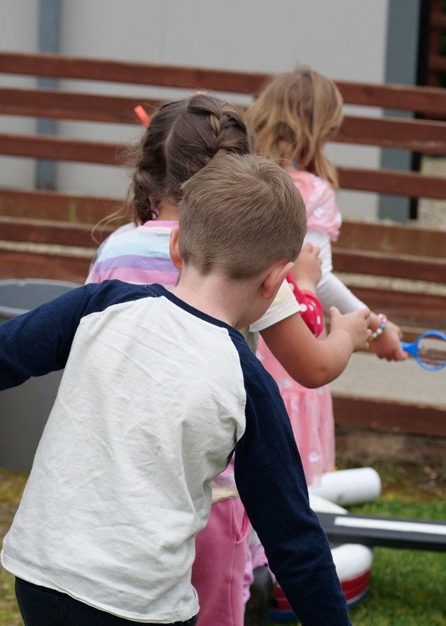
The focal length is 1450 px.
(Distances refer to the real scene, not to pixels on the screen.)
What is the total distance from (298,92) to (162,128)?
2.03 m

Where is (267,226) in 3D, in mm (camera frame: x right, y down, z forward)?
(77, -149, 2484)

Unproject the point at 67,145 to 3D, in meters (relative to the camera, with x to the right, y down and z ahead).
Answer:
(-0.95, -1.02, 8.80)

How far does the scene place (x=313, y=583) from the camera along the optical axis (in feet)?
8.22

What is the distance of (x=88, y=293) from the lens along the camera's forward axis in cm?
265

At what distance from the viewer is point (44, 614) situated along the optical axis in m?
2.48

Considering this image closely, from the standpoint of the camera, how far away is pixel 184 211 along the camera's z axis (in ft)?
8.49

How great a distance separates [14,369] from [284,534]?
0.58 metres

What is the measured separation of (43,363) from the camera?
8.79 ft

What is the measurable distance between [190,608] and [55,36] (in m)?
13.5

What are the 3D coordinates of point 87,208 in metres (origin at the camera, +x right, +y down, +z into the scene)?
(-0.81, -0.63, 8.68)

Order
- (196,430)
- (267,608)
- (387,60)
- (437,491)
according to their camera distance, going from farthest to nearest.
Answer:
1. (387,60)
2. (437,491)
3. (267,608)
4. (196,430)

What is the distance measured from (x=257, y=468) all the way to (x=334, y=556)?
2.61 metres

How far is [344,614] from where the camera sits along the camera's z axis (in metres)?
2.54

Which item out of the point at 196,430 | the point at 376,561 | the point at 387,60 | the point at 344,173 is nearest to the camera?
the point at 196,430

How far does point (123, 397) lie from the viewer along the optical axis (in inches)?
93.8

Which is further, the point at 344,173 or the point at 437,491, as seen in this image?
the point at 344,173

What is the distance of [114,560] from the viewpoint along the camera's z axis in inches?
92.1

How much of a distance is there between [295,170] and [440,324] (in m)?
2.97

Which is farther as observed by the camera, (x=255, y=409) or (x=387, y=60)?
(x=387, y=60)

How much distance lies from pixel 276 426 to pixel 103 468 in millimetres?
307

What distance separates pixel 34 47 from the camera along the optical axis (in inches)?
625

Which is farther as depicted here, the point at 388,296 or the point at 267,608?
the point at 388,296
